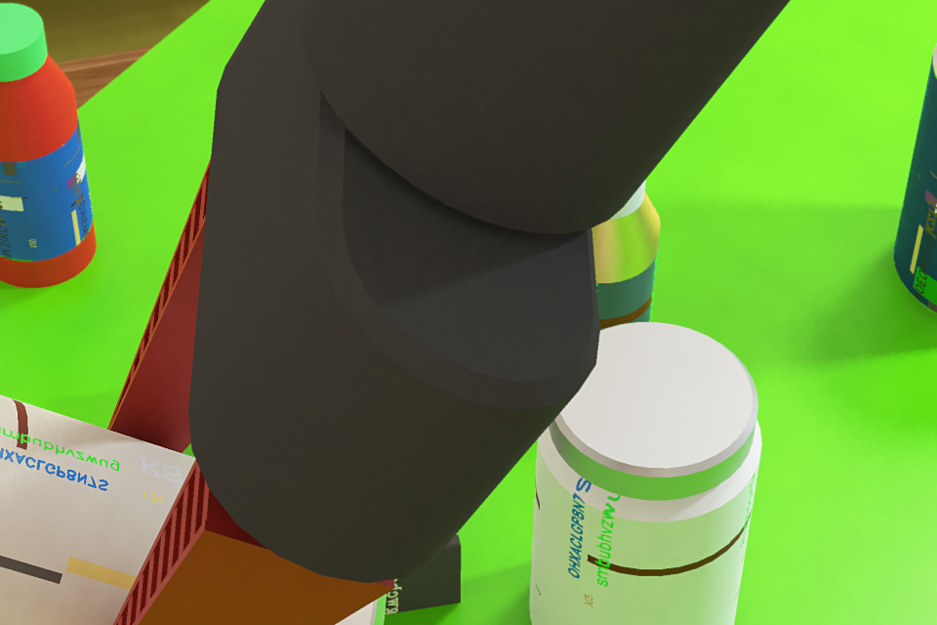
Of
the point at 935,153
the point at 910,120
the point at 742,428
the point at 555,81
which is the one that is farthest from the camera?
the point at 910,120

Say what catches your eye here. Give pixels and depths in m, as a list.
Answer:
- jar (647, 485): 0.699 m

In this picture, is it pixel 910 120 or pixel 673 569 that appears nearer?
pixel 673 569

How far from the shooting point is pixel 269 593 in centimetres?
43.2

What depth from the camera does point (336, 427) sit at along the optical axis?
0.383 metres

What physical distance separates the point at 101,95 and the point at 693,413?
0.386 meters

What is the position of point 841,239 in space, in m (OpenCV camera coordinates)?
(0.153, -0.030, 0.936)

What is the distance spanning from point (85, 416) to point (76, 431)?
1.173 feet

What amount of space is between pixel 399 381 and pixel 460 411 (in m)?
0.011

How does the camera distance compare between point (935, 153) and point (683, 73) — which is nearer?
point (683, 73)

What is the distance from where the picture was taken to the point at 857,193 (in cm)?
95.6

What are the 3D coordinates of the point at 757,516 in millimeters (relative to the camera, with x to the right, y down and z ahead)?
(106, 74, 834)

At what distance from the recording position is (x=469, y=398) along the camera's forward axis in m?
0.373

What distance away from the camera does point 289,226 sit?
0.396 m

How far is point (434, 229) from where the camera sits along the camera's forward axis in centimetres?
39.1

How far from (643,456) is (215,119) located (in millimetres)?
266

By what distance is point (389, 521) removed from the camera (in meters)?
0.396

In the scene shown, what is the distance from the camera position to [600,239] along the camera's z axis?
0.828 metres
